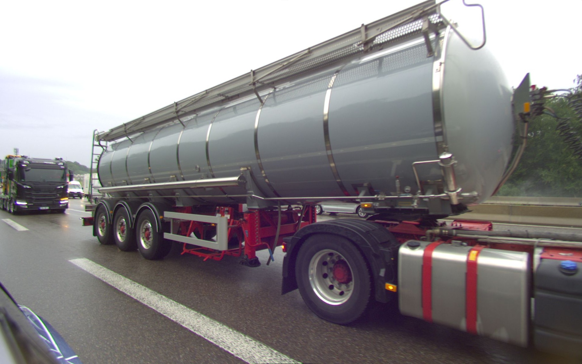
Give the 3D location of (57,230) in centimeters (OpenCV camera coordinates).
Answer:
(-822, 173, 1085)

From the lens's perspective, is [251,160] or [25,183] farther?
[25,183]

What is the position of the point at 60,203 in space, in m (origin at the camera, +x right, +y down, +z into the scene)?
(-13.50, 1.29, 18.06)

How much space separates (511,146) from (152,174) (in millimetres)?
6423

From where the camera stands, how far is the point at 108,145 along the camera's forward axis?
9.58 meters

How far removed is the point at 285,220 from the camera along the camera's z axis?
18.8ft

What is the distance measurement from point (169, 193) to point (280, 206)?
9.15ft

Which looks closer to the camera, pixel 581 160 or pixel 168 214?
pixel 581 160

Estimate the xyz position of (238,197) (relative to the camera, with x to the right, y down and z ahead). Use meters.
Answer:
(-0.83, 0.27, 5.22)

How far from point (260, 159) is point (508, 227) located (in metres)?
3.08

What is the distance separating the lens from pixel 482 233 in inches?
149

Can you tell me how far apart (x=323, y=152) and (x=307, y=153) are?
0.24m

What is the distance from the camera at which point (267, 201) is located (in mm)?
5023

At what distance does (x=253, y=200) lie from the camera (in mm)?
4952

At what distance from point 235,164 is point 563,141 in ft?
13.1

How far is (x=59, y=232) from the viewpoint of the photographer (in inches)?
408

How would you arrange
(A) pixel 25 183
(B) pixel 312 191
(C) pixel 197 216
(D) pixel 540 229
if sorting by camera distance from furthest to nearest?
(A) pixel 25 183, (C) pixel 197 216, (B) pixel 312 191, (D) pixel 540 229

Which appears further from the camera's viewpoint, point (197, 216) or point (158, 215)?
point (197, 216)

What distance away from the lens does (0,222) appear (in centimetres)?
1359

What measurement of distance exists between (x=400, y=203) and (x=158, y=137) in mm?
5313

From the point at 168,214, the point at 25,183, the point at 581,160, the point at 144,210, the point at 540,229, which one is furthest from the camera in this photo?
the point at 25,183

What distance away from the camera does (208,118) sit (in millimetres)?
5832

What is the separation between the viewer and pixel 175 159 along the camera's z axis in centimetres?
602
